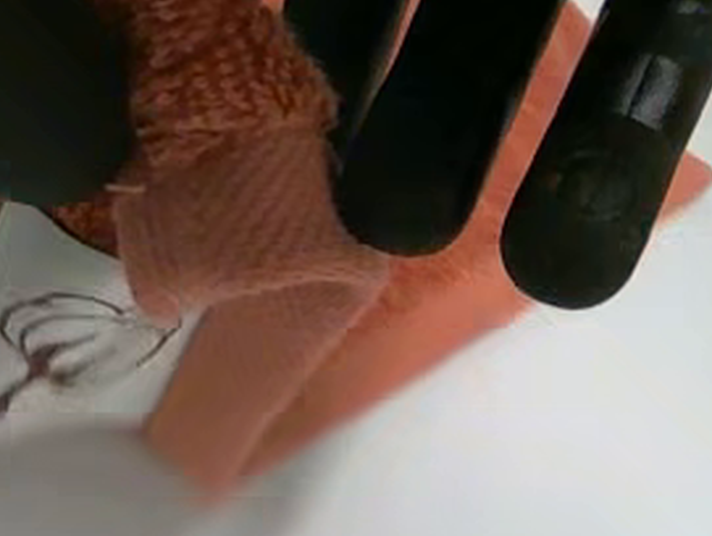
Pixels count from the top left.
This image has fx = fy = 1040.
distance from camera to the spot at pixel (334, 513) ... 19.6 centimetres.
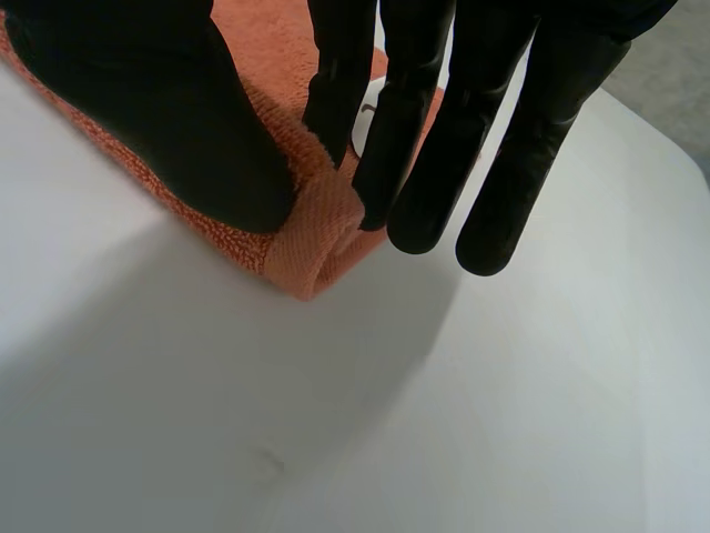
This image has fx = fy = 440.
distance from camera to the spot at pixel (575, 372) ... 17.8 centimetres.
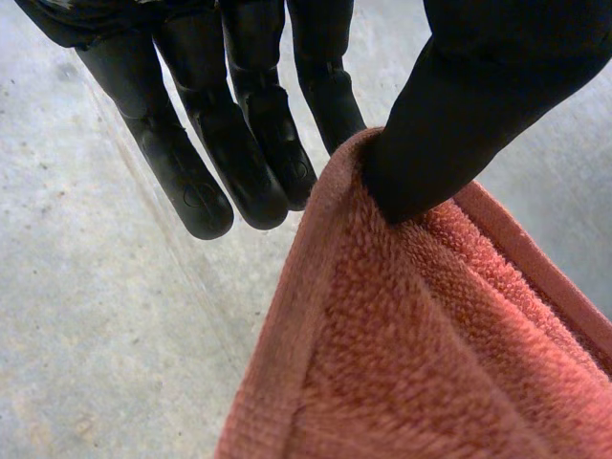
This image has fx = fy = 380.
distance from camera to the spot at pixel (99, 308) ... 63.9 centimetres.
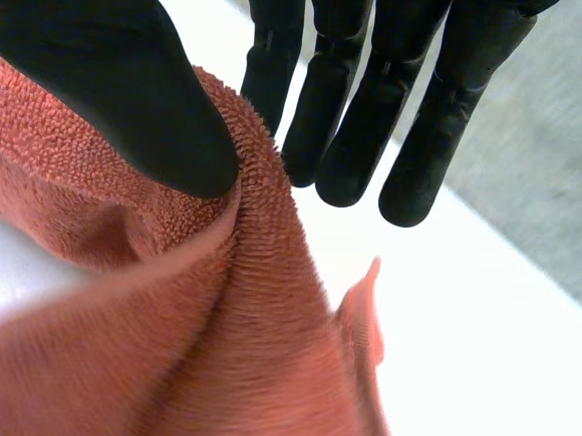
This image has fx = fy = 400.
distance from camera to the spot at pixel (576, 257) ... 61.5 centimetres.
